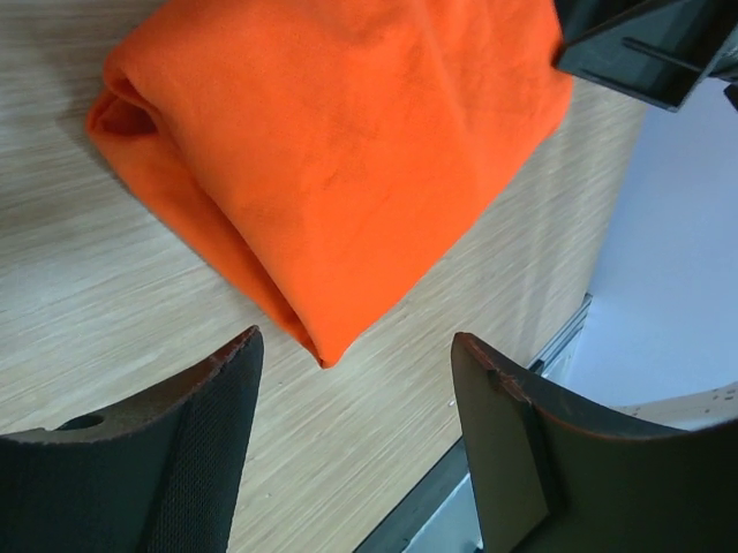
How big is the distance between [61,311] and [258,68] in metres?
0.112

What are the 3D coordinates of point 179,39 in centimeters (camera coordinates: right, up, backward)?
(-5.5, 6.9, -13.0)

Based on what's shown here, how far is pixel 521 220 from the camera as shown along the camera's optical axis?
1.488 ft

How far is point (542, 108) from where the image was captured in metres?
0.258

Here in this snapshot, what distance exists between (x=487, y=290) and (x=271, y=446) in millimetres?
265

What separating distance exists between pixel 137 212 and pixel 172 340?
0.205ft

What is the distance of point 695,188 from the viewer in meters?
0.668

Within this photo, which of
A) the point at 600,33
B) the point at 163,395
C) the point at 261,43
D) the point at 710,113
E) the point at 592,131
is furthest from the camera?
the point at 710,113

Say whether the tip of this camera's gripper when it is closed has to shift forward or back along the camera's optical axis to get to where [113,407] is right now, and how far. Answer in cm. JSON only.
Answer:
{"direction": "back", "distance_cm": 6.5}

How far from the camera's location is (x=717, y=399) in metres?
0.444

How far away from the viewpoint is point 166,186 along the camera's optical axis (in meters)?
0.163

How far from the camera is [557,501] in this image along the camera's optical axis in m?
0.070

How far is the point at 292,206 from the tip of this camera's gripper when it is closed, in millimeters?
59

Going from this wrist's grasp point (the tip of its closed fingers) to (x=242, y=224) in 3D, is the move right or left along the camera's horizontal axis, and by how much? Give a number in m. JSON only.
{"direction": "left", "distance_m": 0.044}

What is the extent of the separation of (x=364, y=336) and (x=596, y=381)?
78.0cm

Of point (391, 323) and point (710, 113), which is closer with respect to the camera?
point (391, 323)

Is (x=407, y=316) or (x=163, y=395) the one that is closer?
(x=163, y=395)

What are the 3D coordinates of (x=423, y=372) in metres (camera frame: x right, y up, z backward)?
(0.050, -0.087, -0.420)

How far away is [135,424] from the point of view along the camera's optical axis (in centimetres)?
7.3

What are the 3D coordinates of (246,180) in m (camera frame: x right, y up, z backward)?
(-0.043, 0.035, -0.159)

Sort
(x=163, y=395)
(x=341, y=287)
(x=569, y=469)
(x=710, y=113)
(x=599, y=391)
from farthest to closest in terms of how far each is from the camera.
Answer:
(x=599, y=391)
(x=710, y=113)
(x=341, y=287)
(x=163, y=395)
(x=569, y=469)

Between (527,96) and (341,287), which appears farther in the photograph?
(527,96)

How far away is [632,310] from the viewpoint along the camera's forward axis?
2.672ft

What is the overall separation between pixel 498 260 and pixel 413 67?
0.954ft

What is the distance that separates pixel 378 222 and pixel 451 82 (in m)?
0.074

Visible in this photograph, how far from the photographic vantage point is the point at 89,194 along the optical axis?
155 mm

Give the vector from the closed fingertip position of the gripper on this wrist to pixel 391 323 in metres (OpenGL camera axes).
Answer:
(0.019, -0.015, -0.190)
